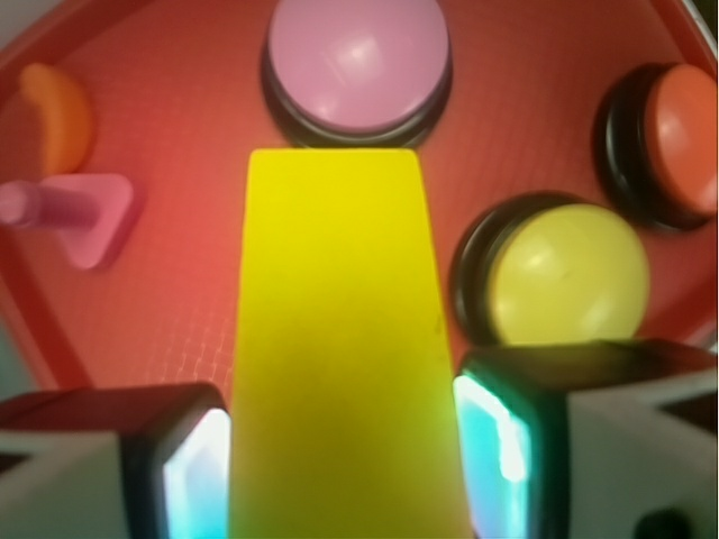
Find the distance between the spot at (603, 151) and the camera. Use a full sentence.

Looking through the camera, the spot at (603, 151) is about 17.4 centimeters away.

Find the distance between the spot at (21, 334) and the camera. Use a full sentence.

The estimated depth of the spot at (21, 334) from the camera is 17.9 centimeters.

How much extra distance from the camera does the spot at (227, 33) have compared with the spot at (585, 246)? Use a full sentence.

The range offset of the spot at (227, 33) beyond the spot at (585, 246) is 2.9 centimeters.

